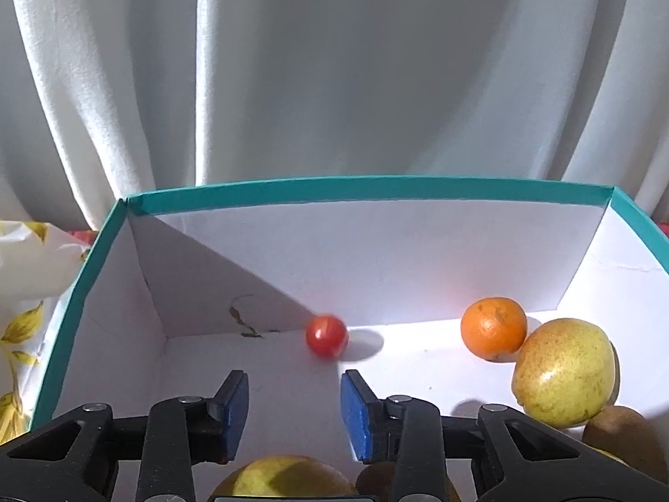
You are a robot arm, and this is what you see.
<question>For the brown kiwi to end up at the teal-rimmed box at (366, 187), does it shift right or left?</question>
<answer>left</answer>
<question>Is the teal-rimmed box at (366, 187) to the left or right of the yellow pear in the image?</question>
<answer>left</answer>
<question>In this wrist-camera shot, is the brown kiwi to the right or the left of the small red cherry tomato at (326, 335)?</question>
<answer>right</answer>
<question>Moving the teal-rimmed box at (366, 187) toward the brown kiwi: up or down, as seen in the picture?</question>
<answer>down</answer>
